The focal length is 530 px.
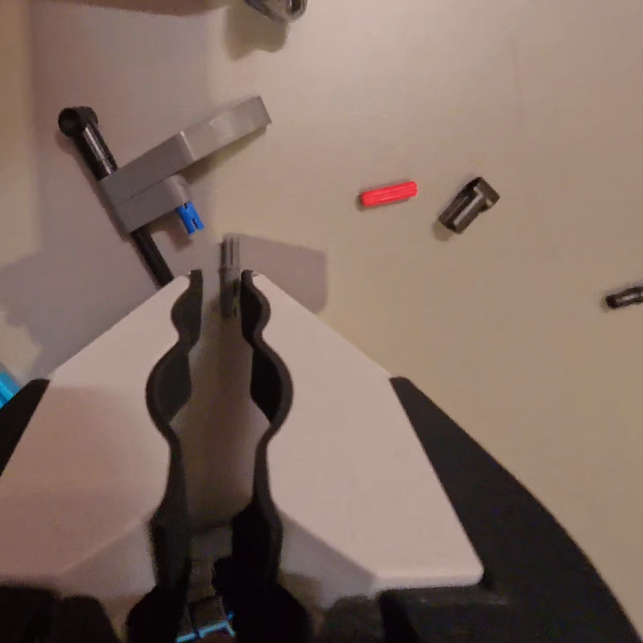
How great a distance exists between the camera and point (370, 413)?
0.295ft

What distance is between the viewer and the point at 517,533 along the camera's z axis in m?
0.075

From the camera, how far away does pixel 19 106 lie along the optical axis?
0.132 meters

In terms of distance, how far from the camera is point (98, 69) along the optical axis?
0.136 m

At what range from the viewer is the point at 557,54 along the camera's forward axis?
169 mm

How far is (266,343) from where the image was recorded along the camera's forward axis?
0.340 ft

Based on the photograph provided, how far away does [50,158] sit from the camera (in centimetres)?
13.6

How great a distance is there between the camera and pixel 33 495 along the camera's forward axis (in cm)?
6.6

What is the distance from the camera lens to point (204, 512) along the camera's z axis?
0.168 m
